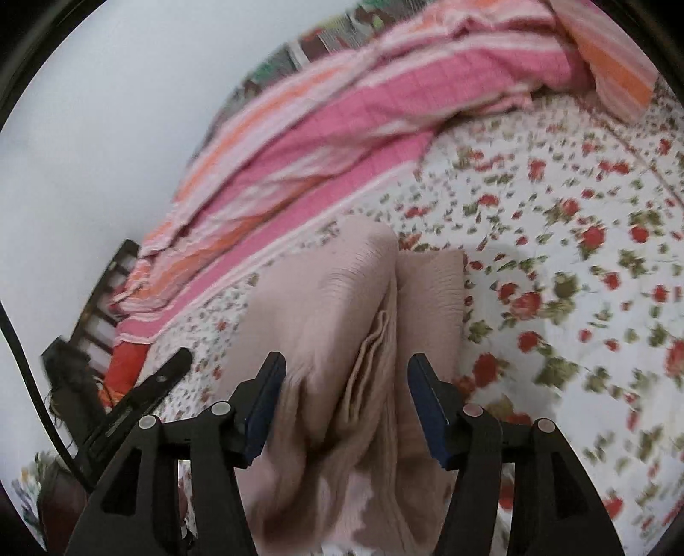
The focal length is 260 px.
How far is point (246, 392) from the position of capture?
8.5 cm

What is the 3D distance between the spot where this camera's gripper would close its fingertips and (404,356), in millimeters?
35

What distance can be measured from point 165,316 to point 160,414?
40.9 cm

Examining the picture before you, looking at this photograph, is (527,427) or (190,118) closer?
(527,427)

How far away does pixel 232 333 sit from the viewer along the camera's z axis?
0.381 m

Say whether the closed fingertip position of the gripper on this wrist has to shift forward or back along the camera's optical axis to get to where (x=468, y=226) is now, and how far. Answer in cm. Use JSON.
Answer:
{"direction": "forward", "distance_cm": 8.0}

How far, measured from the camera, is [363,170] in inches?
14.49

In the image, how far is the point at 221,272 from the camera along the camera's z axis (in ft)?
1.779

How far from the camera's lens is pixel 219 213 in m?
0.466

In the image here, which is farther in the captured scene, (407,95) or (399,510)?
(407,95)

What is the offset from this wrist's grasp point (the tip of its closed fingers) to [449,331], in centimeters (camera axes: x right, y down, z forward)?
(5.9, -1.3, 1.7)

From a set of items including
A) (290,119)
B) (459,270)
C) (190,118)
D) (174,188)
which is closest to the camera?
(459,270)

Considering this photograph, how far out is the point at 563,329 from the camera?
11.2cm

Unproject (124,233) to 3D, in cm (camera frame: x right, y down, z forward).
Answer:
(-115.9, -30.2, 98.6)

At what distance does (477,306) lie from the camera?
0.160m

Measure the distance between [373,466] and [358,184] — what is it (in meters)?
0.352

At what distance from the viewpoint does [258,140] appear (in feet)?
1.168

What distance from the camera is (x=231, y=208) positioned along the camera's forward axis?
1.490 ft

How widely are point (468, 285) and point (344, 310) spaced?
3.94 inches

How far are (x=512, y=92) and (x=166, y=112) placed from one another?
0.874m

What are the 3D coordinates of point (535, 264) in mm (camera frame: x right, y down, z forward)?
(128, -18, 145)

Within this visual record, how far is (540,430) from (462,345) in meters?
0.095

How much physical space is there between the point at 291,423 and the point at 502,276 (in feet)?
0.516

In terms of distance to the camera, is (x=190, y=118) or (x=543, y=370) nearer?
(x=543, y=370)

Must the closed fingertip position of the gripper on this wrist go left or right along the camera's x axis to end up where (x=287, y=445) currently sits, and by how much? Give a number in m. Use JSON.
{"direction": "left", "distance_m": 0.027}

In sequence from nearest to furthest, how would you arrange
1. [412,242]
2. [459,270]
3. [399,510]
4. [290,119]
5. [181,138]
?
1. [399,510]
2. [459,270]
3. [412,242]
4. [290,119]
5. [181,138]

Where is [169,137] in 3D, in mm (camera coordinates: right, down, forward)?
(-562, -491, 589)
